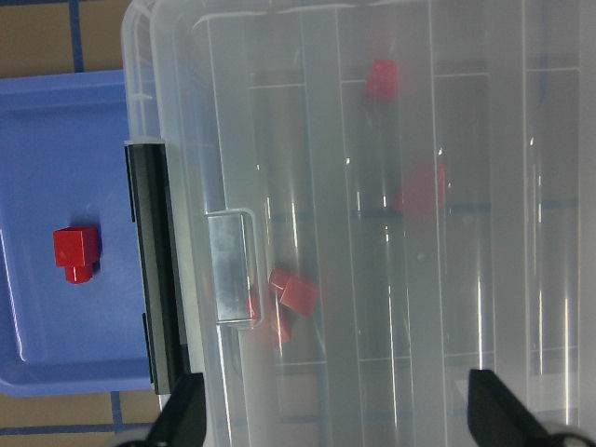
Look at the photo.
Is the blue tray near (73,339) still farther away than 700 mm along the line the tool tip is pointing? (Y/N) N
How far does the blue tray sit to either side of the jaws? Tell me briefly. Estimate: 270 mm left.
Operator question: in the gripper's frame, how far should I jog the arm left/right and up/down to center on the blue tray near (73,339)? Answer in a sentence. Shift 270 mm left and 107 mm down.
